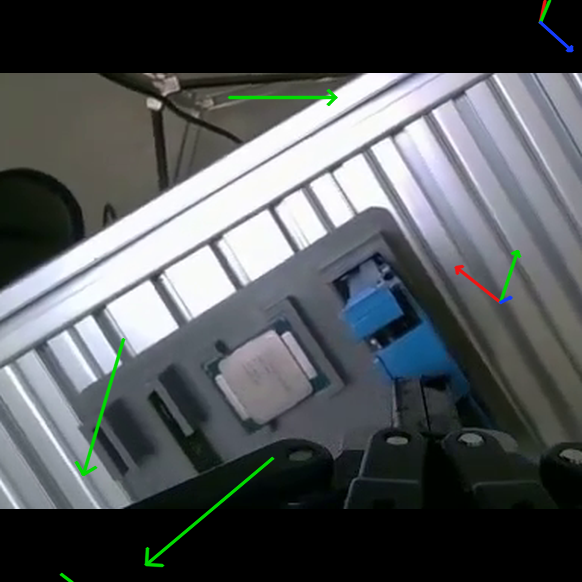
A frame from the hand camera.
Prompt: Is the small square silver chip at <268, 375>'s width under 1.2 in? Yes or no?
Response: No

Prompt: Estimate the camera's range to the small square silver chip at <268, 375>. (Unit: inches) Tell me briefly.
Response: Estimated at 12.6 in.

